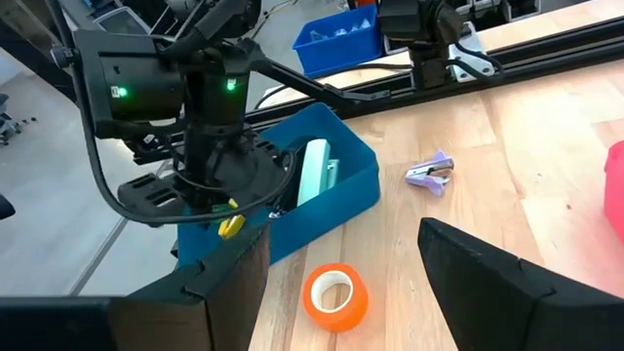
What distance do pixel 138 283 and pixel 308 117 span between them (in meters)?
1.646

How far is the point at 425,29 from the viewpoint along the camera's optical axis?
40.1cm

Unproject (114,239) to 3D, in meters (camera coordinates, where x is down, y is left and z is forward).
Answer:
(0.397, 1.281, 2.027)

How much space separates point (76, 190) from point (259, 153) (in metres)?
3.121

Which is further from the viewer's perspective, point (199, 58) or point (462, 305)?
point (199, 58)

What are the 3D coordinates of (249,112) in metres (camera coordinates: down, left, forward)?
(-0.133, 0.130, 0.646)

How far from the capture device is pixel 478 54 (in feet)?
1.559

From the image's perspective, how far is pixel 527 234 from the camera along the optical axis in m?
0.301

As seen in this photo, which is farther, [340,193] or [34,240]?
[34,240]

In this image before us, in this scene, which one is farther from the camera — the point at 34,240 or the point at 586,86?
the point at 34,240

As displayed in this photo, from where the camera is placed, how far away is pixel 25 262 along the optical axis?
219.6 cm

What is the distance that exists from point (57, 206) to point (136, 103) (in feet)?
10.342

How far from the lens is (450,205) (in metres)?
0.354

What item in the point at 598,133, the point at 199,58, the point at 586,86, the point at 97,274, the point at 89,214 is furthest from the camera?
the point at 89,214

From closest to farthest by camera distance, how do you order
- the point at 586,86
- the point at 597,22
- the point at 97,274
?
the point at 586,86
the point at 597,22
the point at 97,274

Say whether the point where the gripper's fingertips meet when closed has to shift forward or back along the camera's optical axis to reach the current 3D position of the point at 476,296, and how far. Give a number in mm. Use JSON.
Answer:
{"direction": "back", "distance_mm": 35}

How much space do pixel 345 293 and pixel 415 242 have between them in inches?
3.66

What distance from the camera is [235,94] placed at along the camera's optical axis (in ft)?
0.902

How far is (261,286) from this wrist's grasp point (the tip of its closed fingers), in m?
0.033

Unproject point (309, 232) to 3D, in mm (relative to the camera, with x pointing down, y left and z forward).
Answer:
(65, 4, 376)

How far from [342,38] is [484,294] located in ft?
7.021

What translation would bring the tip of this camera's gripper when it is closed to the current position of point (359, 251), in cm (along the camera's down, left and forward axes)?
(6.4, -4.2, 24.8)

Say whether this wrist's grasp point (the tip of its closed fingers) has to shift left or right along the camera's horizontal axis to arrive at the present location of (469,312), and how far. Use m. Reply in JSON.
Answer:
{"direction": "right", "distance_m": 0.028}

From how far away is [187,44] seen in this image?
23.2 cm

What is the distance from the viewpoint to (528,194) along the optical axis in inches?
12.95

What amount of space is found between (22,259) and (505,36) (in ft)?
10.042

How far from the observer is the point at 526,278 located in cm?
6.4
